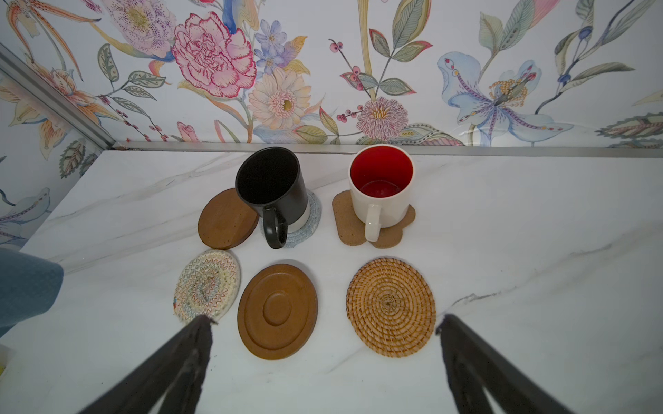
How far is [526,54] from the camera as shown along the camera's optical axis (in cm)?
31.0

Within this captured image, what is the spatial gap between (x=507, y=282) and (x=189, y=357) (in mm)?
342

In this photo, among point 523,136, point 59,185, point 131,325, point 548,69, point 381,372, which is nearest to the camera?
point 381,372

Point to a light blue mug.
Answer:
(24, 286)

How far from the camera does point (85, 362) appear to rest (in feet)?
1.07

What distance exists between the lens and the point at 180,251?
394 millimetres

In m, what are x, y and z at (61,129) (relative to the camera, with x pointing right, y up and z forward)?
(-0.632, 0.155, 0.556)

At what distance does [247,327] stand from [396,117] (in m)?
0.39

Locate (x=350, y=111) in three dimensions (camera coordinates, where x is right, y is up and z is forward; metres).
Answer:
(0.049, 0.149, 0.427)

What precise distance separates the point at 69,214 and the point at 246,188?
1.555 ft

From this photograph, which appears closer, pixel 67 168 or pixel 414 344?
pixel 414 344

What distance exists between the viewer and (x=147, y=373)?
6.5cm

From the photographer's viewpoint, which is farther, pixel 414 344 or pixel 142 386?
pixel 414 344

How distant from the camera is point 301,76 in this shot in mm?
392

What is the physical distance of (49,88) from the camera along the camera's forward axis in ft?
1.67

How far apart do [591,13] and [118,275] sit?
2.425 ft

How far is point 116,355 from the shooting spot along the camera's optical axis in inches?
12.69

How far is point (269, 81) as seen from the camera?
41.0 cm
